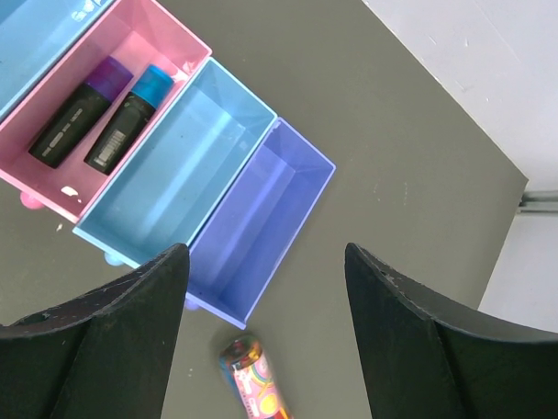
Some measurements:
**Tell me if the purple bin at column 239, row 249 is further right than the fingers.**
no

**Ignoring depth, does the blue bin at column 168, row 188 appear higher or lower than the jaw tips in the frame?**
higher

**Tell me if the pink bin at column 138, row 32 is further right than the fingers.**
no

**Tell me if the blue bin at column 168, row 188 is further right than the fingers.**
no

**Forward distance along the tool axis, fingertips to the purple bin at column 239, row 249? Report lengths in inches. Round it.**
5in

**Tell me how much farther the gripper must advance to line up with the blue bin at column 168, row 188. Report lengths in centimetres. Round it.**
15cm

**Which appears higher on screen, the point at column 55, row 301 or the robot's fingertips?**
the robot's fingertips

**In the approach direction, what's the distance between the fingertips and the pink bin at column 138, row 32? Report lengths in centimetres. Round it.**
25cm

